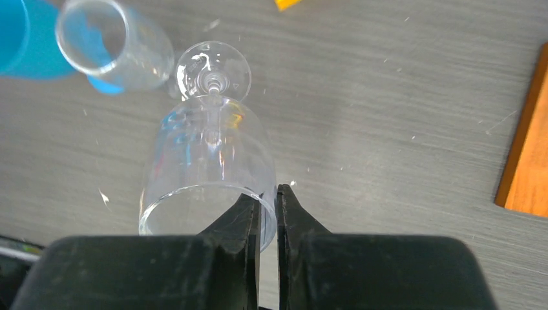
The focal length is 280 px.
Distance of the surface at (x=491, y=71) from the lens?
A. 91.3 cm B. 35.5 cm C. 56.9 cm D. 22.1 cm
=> B.
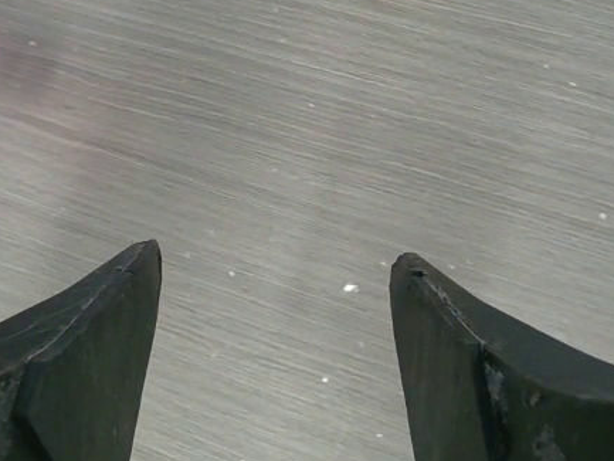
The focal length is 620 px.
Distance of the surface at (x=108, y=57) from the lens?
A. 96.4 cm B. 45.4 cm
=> B.
